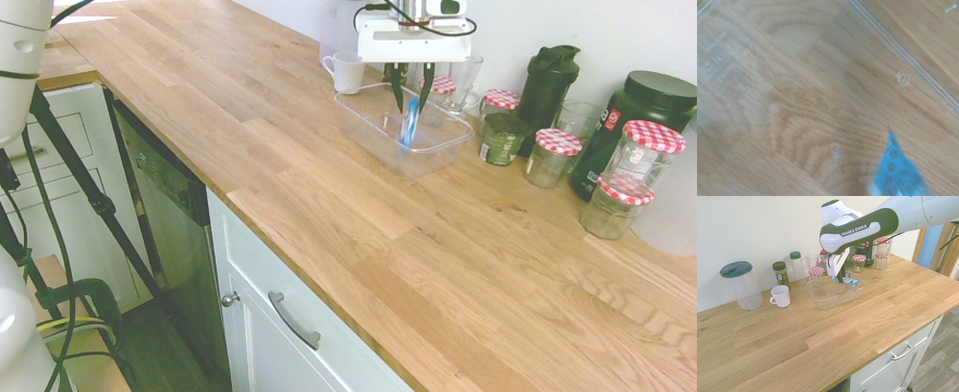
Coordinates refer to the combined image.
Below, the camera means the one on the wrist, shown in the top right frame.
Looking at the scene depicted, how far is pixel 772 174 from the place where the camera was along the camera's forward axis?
232 millimetres

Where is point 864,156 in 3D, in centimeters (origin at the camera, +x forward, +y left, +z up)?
(24.1, -2.3, -3.7)

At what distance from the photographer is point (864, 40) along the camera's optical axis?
23.8cm

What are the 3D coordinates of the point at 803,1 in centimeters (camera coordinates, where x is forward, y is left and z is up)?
(23.1, 1.5, 5.9)

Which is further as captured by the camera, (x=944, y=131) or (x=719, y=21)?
(x=944, y=131)

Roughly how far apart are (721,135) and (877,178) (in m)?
0.100

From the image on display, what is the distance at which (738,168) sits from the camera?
229 mm

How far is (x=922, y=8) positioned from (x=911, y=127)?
3.03 inches

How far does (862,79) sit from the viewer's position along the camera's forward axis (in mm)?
239

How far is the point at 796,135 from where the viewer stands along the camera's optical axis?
0.234 m

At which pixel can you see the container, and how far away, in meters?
(726, 54), 0.225 meters

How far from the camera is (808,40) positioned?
0.232 meters

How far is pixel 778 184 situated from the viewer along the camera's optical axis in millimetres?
233

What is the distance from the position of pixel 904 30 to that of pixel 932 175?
96mm

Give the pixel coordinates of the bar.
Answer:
(898, 195)

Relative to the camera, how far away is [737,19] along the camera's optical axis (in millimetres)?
226

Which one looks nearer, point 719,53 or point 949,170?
point 719,53

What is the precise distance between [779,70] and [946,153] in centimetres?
12.1
